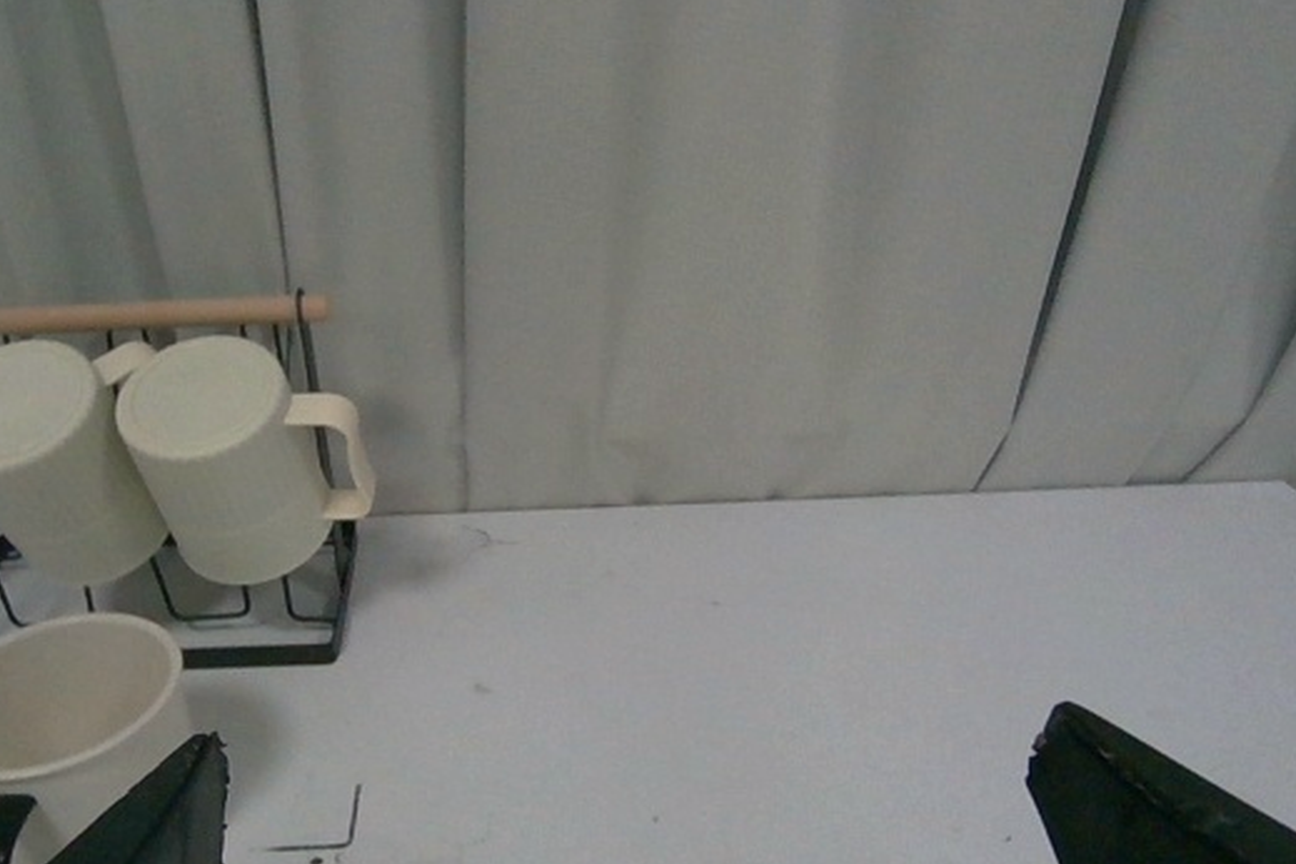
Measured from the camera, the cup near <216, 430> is 0.425 meters away.
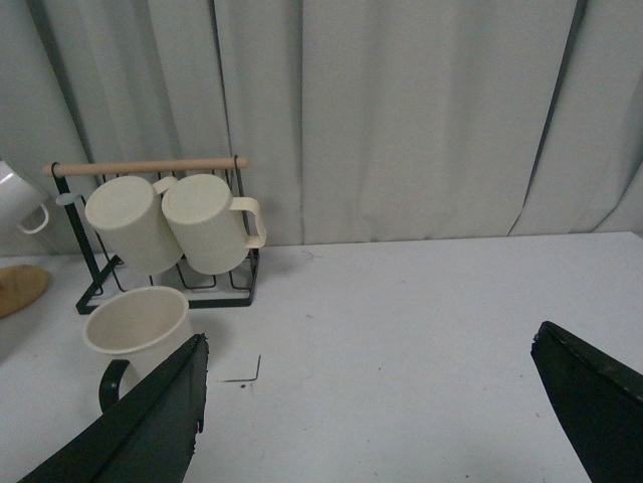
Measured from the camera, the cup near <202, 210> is 0.425 meters away.
